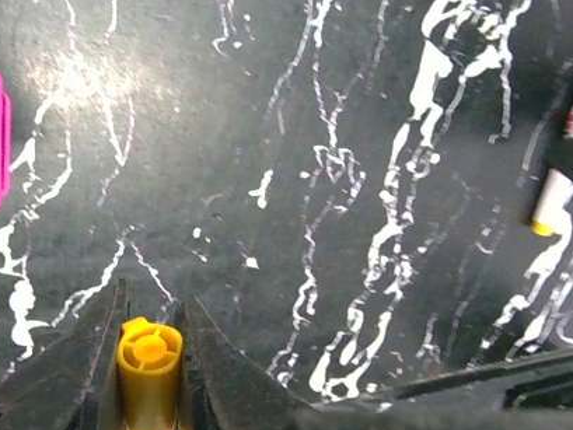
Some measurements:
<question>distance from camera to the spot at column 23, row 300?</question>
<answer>About 204 millimetres.</answer>
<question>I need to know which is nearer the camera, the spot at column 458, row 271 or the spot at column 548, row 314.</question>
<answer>The spot at column 458, row 271.</answer>
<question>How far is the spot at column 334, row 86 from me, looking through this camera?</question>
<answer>About 240 millimetres.</answer>
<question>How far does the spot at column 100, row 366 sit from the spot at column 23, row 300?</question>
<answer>About 129 millimetres.</answer>
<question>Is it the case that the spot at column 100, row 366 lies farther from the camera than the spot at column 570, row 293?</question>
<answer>No.</answer>
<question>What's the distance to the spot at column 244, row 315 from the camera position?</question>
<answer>About 273 millimetres.</answer>
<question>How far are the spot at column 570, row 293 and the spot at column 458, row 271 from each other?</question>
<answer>About 126 millimetres.</answer>
